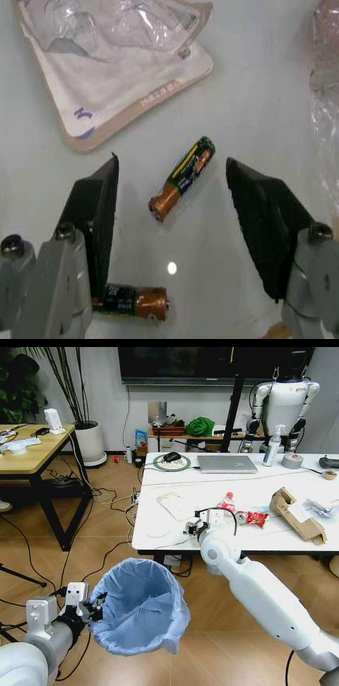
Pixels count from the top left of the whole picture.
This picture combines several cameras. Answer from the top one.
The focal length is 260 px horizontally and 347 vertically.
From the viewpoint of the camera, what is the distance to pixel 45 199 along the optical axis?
0.13 m

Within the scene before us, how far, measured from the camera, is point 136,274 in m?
0.11

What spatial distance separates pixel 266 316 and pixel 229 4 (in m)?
0.17

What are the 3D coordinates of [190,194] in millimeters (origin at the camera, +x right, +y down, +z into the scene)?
(11, 9, 132)

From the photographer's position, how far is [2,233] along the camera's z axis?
126 mm

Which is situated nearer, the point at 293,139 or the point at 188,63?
the point at 293,139

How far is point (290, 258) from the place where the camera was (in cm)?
8.5

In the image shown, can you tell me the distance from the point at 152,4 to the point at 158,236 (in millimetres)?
144

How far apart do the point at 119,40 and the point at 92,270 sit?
0.464 feet

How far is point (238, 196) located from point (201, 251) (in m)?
0.03

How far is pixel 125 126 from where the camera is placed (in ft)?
0.51

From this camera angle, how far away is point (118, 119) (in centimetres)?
15.4

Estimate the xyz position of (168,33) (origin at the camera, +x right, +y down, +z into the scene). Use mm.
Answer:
(-2, -71, 175)

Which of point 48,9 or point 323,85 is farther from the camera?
point 48,9

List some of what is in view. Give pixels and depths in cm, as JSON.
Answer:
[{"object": "small battery", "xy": [181, 179], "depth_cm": 12.9}, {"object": "empty blister pack", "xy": [113, 58], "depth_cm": 17.8}]

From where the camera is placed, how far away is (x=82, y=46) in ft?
0.61

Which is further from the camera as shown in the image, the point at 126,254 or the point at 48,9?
the point at 48,9

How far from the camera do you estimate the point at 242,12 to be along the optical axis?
19.9 centimetres
